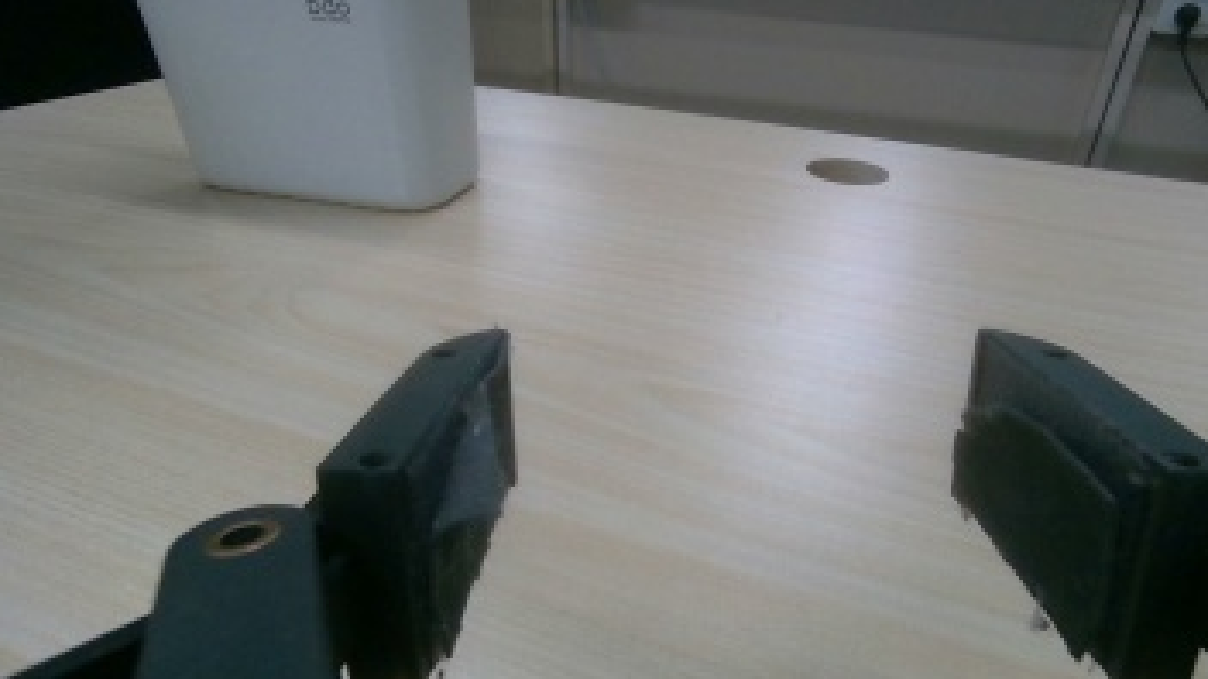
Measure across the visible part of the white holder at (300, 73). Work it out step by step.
Physical size ≈ 15.0 cm
Edge pixels: (151, 46), (471, 85)
Size in the image = √((471 − 151)² + (85 − 46)²) = 322 px
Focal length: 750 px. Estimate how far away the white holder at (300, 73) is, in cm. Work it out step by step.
Depth = focal length × physical size / size in the image = 750 × 15.0 / 322 = 34.9 cm
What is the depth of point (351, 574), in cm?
6.8
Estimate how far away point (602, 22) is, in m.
1.685
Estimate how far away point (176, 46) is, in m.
0.349
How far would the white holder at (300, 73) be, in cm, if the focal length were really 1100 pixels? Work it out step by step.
Depth = focal length × physical size / size in the image = 1100 × 15.0 / 322 = 51.2 cm
